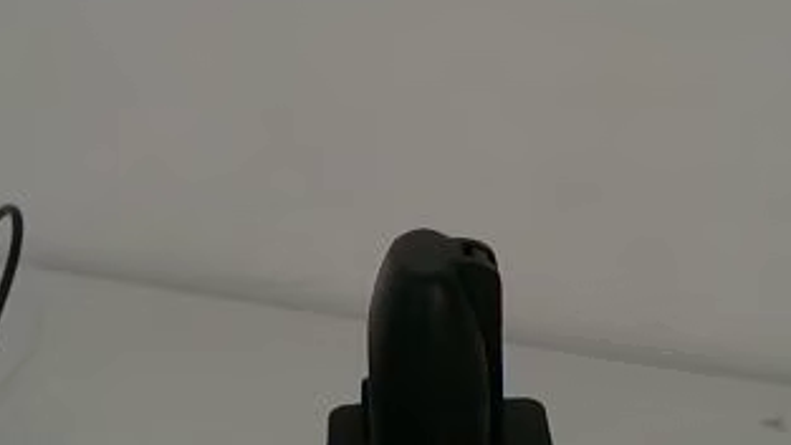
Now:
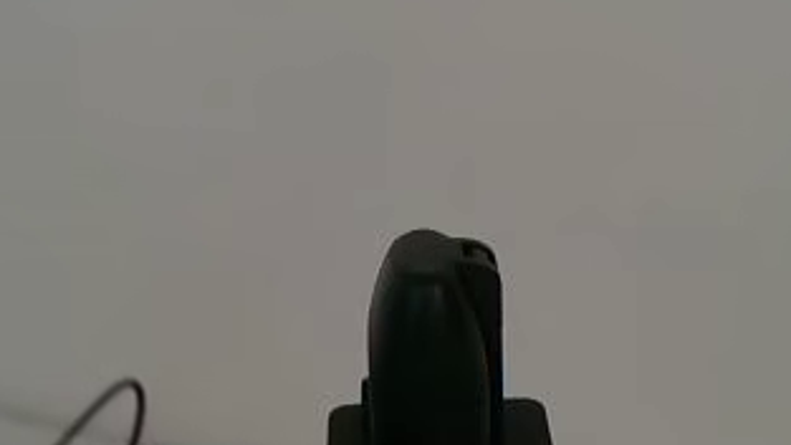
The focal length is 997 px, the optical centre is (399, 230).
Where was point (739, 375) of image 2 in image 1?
[655, 142]
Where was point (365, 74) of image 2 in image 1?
out of view
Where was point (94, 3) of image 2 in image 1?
out of view
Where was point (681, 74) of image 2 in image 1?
out of view
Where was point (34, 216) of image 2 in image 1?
out of view
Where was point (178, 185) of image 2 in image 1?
out of view
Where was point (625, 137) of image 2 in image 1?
out of view
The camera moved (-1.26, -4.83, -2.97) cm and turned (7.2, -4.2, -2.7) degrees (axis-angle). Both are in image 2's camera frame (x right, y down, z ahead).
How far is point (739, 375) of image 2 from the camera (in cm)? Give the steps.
Match in image 1: (655, 142)
Lens distortion: small
With the camera's turn undone = (655, 142) rotated by (-7.2, 4.2, 2.7) degrees = (735, 281)
Parallax in y = 281 − 375 = -94 px
Pixels from centre = 281 − 230 = 51 px
Depth = (focal length × move down − pixels from centre × move ahead) / parallax = (997 × (-4.83) − 51 × (-2.97)) / (-94) = (-4815.51 − (-151.47)) / (-94) = -4664.04 / (-94) = 49.6 cm
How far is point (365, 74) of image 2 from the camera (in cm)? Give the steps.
Match in image 1: out of view, so can't triangulate
Depth ≈ 49.8 cm
